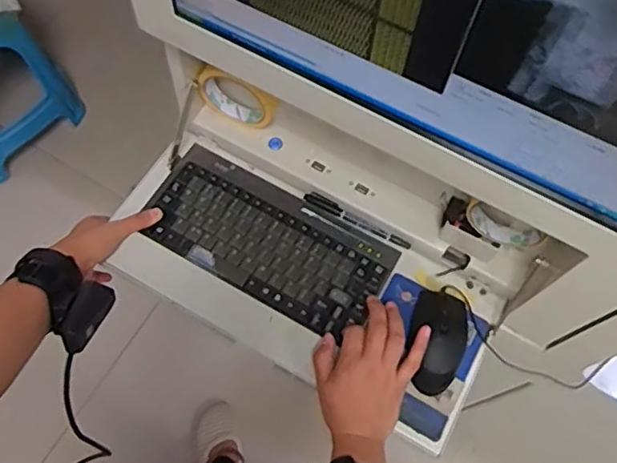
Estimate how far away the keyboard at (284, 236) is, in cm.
71.7
